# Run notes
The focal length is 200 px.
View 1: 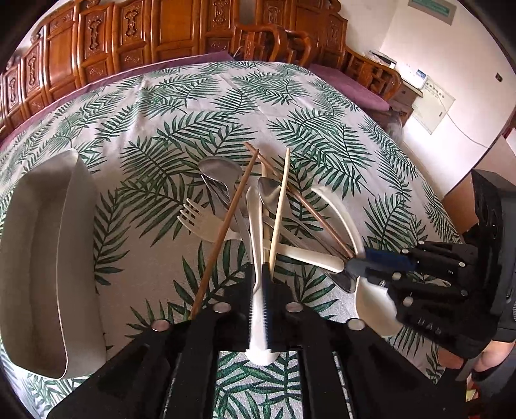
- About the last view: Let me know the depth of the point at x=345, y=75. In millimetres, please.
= 953
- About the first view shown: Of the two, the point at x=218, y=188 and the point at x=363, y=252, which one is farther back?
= point at x=218, y=188
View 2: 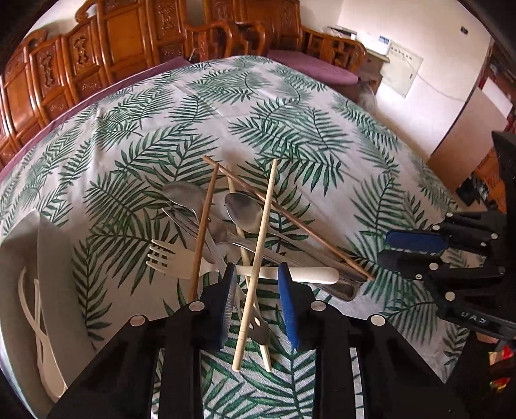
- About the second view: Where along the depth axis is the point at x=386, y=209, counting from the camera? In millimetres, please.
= 199
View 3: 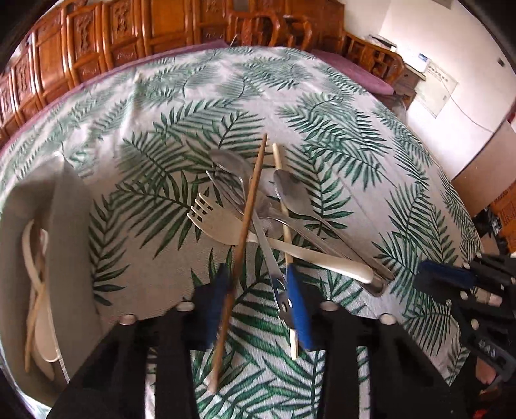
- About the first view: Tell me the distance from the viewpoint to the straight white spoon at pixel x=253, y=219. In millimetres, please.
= 172
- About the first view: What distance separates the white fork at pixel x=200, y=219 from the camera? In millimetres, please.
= 164
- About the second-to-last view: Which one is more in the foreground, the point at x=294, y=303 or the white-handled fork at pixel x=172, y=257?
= point at x=294, y=303
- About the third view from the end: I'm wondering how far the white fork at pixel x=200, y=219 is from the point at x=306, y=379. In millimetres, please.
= 143
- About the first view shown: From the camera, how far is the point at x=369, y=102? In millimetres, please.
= 763
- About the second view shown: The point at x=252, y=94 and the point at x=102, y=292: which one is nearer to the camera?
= point at x=102, y=292
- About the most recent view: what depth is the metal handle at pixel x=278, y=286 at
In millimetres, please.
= 133
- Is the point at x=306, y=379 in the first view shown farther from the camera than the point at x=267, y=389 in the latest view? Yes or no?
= No.
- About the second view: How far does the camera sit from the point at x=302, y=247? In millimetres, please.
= 167
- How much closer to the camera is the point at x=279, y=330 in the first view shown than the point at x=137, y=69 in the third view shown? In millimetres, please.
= 228
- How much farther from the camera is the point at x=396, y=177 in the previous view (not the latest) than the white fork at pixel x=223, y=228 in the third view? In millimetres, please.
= 88
